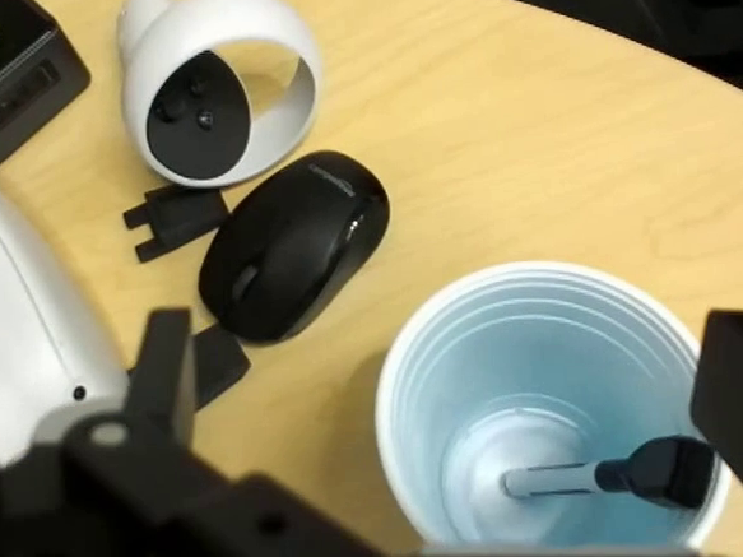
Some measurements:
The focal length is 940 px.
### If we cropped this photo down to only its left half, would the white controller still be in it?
yes

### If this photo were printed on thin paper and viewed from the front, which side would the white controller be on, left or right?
left

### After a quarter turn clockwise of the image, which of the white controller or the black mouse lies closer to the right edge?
the white controller

